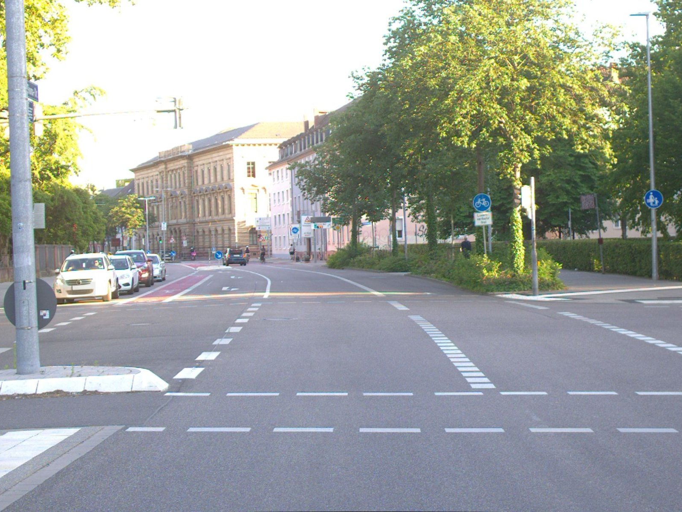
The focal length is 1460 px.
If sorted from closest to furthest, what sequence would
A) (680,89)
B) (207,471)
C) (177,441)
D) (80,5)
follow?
(207,471)
(177,441)
(80,5)
(680,89)

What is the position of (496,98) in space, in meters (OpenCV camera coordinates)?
(4.37, -4.39, 40.97)

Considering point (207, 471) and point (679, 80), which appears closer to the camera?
point (207, 471)

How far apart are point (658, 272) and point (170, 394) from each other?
3693 cm

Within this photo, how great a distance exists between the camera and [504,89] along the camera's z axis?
132 ft

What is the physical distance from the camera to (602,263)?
5891cm

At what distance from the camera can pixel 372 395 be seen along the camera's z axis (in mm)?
15306

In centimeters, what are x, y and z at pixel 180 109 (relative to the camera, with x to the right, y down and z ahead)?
(-455, -415, 4157)

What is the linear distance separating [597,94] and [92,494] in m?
34.5

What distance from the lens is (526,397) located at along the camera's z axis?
14903 mm

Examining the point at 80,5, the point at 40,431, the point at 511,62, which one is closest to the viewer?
the point at 40,431

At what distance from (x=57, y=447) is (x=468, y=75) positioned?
105ft

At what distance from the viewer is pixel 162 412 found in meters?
13.6

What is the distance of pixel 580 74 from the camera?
41592 mm

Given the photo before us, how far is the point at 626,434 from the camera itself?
1196 centimetres

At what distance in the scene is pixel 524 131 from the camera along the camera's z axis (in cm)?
4195

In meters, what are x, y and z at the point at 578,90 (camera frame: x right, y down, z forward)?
(7.15, -4.95, 43.91)

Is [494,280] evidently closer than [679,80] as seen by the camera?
Yes

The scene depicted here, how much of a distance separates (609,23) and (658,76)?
14.0 metres

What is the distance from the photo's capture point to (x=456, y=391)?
50.7 ft

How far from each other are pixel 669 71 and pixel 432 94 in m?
14.6

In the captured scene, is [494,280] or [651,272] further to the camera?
[651,272]

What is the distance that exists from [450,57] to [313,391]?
27.7 metres
